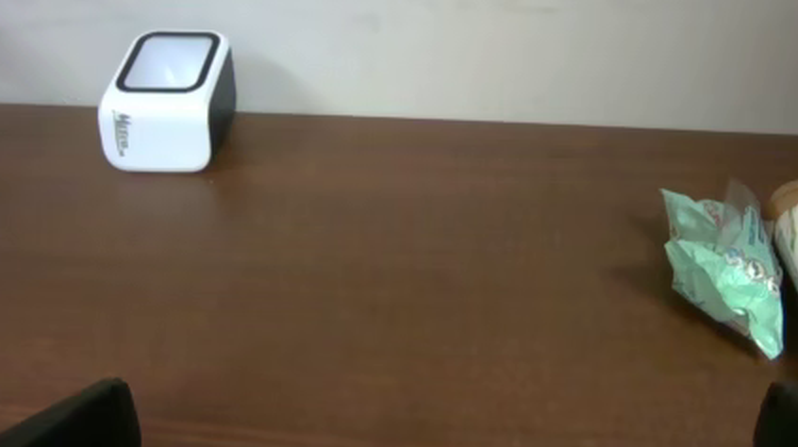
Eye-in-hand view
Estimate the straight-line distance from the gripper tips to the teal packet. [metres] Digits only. 0.31
